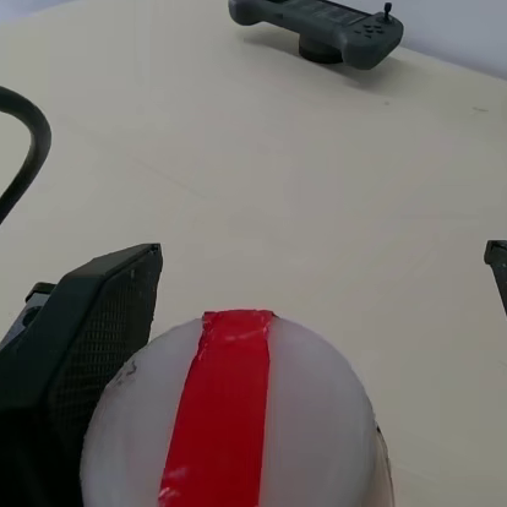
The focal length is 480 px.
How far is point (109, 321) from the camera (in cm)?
7.6
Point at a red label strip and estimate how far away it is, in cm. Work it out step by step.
Pixel: (216, 448)
Endpoints: (179, 406), (265, 413)
Span in pixels = sqrt((265 - 179)^2 + (413 - 406)^2) = 86 px
Actual span: about 1.1 cm
Depth = focal length * actual span / span in pixels = 480 * 1.1 / 86 = 6.1 cm
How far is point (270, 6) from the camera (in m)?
0.575
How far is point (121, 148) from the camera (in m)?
0.425
